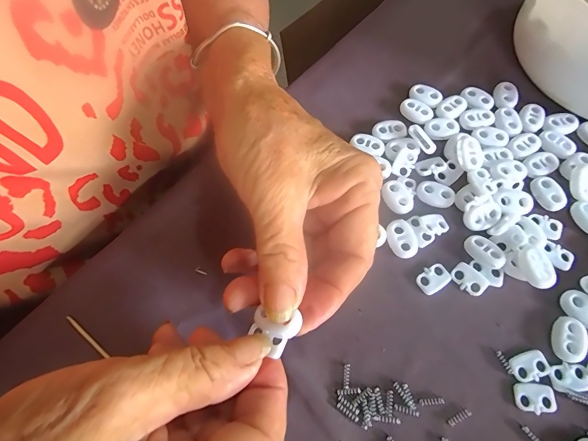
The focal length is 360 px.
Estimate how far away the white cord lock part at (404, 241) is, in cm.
20.5
